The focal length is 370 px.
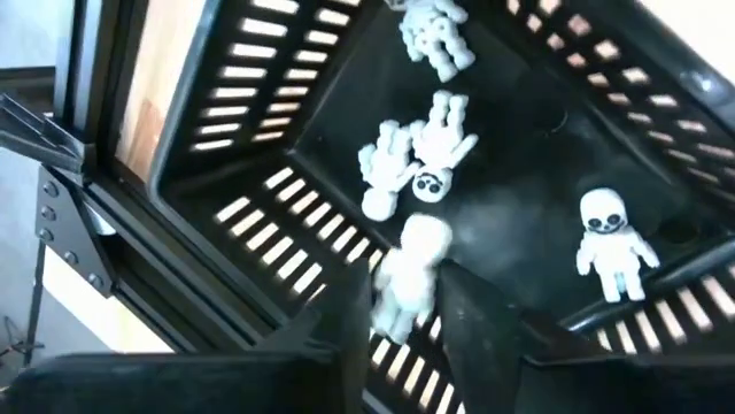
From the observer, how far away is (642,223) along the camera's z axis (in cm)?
11.1

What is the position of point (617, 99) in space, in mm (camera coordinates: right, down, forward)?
(61, -27, 91)

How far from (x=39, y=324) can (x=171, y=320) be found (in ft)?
10.111

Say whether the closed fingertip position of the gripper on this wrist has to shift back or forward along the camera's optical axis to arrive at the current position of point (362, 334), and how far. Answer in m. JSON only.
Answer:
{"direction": "back", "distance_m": 0.031}

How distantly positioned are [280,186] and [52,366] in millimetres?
109

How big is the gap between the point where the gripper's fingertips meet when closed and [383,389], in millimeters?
41

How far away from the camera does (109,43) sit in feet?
0.500

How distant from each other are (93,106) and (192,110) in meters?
0.104

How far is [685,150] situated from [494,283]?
74mm

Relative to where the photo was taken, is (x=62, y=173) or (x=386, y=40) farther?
(x=62, y=173)

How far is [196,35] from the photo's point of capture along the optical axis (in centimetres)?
8.7

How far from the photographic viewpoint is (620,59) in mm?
66

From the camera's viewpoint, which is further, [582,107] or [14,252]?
[14,252]

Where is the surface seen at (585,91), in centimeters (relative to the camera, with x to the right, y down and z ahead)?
(5.9, -3.3, 10.2)

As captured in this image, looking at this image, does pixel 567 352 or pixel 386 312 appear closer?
pixel 567 352

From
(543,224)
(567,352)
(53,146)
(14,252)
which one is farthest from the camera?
(14,252)

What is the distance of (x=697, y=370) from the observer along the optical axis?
3.5 cm

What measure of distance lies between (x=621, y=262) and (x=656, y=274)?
1.7cm

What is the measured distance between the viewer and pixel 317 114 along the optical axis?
139mm

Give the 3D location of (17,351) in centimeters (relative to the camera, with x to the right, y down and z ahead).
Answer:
(-261.9, 104.4, 273.7)

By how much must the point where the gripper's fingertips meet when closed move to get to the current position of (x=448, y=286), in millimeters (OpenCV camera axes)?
(9, 0, -19)

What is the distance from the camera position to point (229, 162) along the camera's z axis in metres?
0.130

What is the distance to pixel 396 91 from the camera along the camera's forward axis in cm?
12.4

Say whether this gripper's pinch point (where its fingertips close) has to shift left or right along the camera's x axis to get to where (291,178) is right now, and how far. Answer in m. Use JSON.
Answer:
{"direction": "left", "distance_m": 0.041}

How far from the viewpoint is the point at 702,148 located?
7.4 centimetres

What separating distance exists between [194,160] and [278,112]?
0.106 ft

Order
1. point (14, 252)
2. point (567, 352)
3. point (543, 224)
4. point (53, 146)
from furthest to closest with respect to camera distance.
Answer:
point (14, 252) > point (53, 146) > point (543, 224) > point (567, 352)
